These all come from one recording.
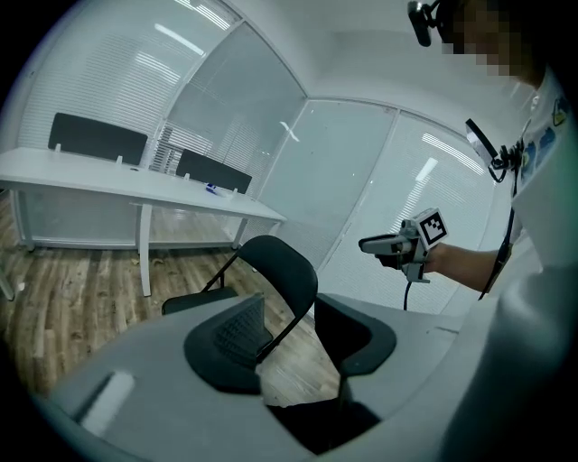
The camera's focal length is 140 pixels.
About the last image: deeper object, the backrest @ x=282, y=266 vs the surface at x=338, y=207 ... the surface at x=338, y=207
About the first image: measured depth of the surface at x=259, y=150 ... 142 centimeters
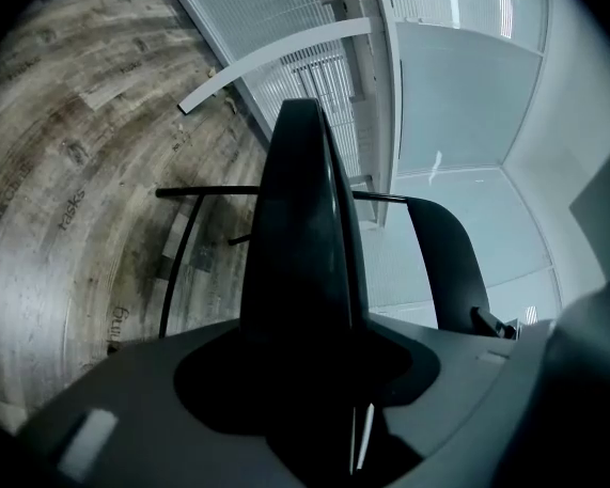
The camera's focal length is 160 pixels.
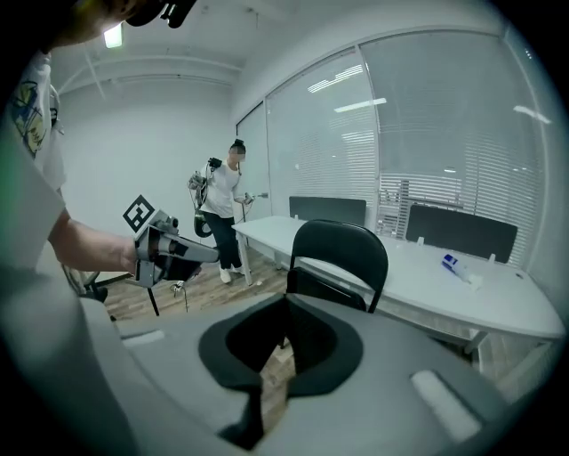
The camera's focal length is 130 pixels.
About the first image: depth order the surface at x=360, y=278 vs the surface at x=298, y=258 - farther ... the surface at x=360, y=278
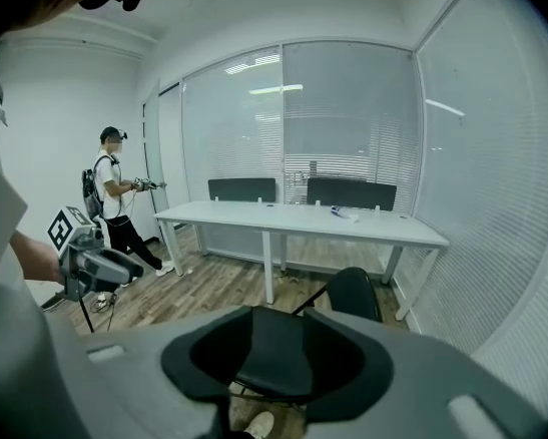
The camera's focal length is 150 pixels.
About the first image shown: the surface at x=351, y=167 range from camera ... 115 centimeters
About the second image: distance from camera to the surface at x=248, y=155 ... 83 centimeters
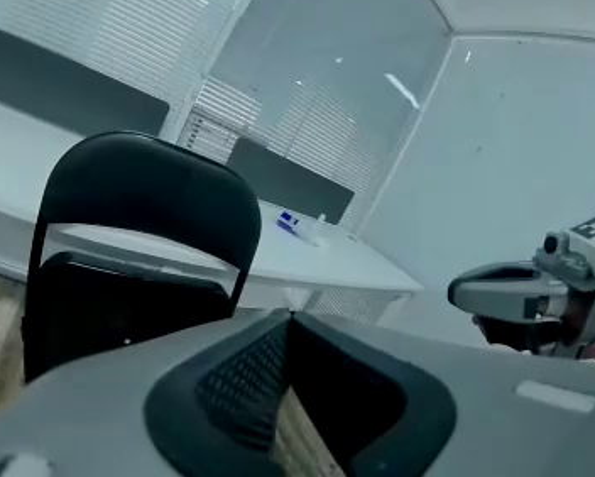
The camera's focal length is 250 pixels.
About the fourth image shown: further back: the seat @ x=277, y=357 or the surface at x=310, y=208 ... the surface at x=310, y=208
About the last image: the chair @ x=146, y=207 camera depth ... 43 centimeters
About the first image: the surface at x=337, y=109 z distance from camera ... 122 centimeters
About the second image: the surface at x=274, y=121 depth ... 100 centimeters
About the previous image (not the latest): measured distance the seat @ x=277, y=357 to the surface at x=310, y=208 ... 105 centimeters
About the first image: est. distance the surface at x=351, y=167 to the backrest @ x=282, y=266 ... 113 centimeters
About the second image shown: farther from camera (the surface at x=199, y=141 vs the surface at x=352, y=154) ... the surface at x=352, y=154
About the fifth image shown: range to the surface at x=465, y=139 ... 120 centimeters
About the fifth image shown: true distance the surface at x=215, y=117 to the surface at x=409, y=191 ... 116 centimeters
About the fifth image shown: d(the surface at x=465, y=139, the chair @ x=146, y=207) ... 152 centimeters
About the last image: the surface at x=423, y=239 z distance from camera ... 134 centimeters
